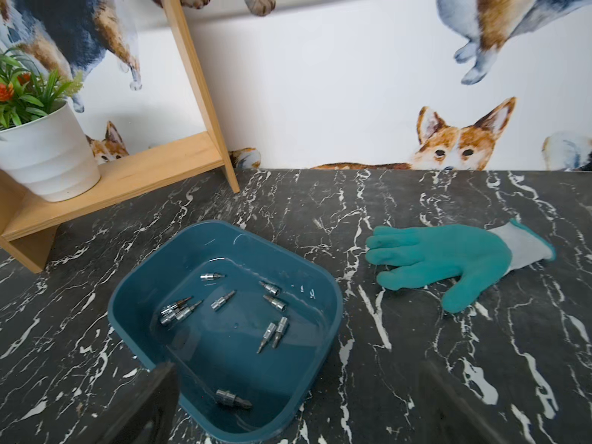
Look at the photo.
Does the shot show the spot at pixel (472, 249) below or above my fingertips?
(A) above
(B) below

A

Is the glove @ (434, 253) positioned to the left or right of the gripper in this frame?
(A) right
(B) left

A

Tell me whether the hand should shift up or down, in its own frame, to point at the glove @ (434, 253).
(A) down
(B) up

A

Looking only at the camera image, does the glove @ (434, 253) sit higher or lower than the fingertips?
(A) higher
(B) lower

A

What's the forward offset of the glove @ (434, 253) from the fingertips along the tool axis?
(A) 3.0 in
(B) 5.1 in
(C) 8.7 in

C

